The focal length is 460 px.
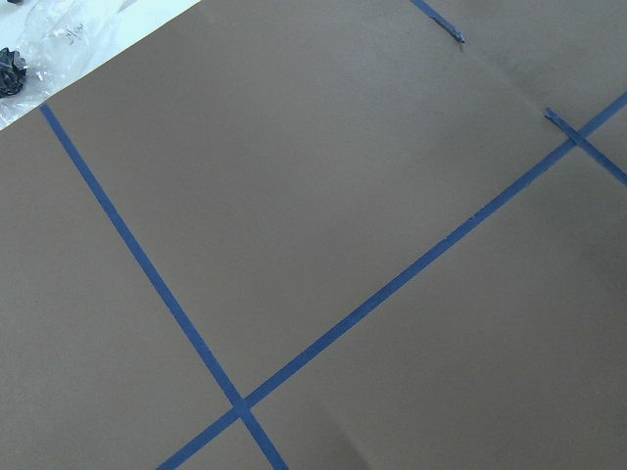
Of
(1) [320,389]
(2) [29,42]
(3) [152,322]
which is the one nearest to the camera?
(1) [320,389]

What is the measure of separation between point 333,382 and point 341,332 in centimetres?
4.2

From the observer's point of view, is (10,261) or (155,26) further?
(155,26)

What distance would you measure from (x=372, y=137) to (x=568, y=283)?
0.22 metres

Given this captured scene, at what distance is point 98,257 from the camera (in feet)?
1.43

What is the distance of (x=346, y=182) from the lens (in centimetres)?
44.1

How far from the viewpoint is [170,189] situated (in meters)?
0.45

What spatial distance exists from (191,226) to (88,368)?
155mm

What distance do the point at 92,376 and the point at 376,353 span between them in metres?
0.25

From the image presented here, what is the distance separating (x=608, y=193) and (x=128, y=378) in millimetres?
462

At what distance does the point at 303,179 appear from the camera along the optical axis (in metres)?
0.45

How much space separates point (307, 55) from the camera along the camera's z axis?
0.49 metres

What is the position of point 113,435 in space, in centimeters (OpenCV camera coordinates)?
(-16.9, 16.7, 38.4)

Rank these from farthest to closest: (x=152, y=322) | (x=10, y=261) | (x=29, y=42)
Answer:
(x=29, y=42) → (x=10, y=261) → (x=152, y=322)

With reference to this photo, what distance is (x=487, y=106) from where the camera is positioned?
1.492 feet

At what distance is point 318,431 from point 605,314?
260 mm

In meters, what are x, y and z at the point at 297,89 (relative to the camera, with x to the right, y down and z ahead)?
(-0.017, -0.156, 0.479)

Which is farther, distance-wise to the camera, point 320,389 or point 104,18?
point 104,18

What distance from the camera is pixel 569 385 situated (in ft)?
1.21

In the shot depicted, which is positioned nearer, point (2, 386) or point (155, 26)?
point (2, 386)

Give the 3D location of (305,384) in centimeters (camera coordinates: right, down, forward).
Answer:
(-0.7, 12.4, 38.5)

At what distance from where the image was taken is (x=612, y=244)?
40.2cm

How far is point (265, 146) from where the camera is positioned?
46.1 centimetres
